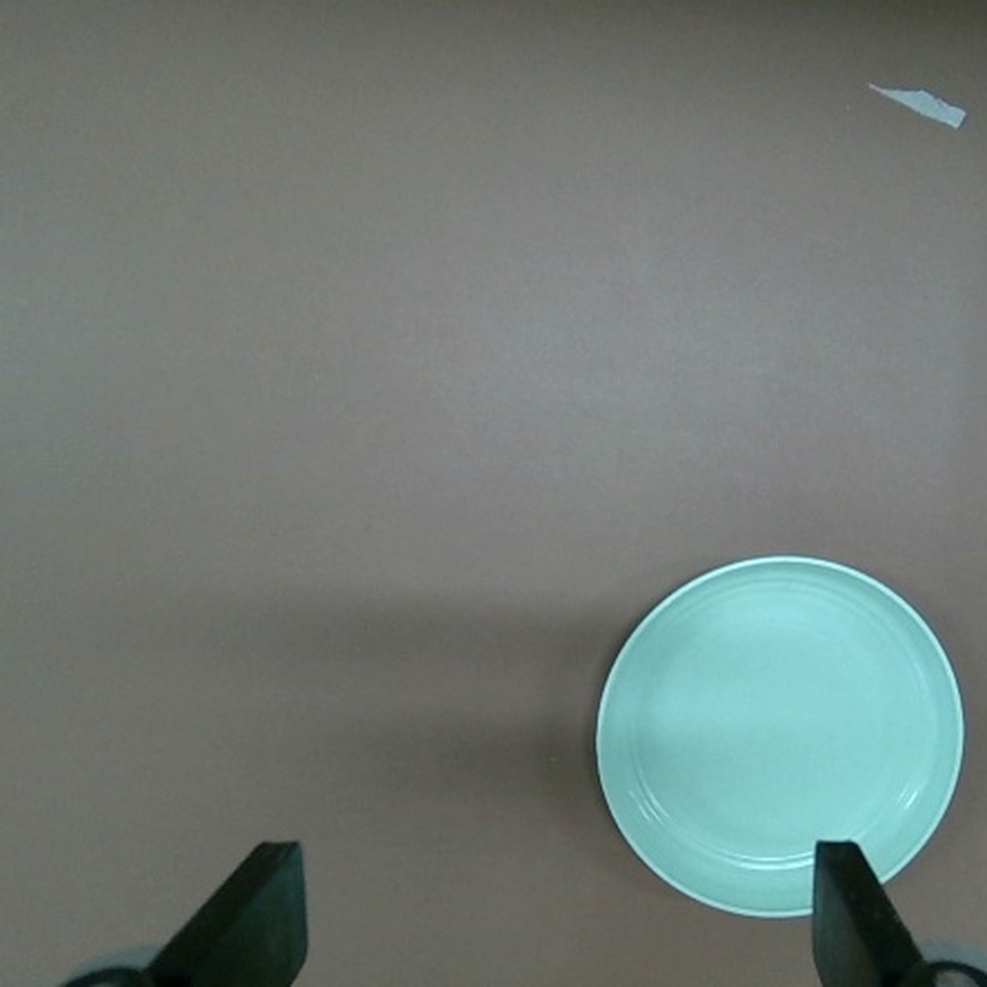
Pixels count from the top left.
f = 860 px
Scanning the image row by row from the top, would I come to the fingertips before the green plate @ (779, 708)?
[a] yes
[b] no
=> [b] no
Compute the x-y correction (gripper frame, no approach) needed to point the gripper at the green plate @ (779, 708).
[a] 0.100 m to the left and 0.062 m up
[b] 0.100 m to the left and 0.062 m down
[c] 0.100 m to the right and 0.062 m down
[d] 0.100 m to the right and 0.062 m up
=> [c] 0.100 m to the right and 0.062 m down
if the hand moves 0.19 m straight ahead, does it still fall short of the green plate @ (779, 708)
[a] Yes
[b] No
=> [a] Yes
